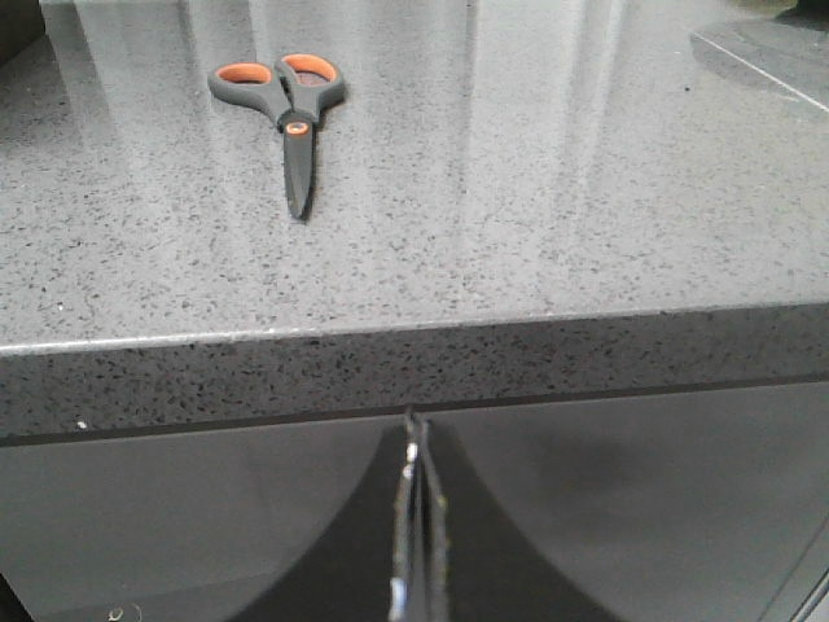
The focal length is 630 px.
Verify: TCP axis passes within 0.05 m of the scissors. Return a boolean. false
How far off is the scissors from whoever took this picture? Its depth is about 0.398 m.
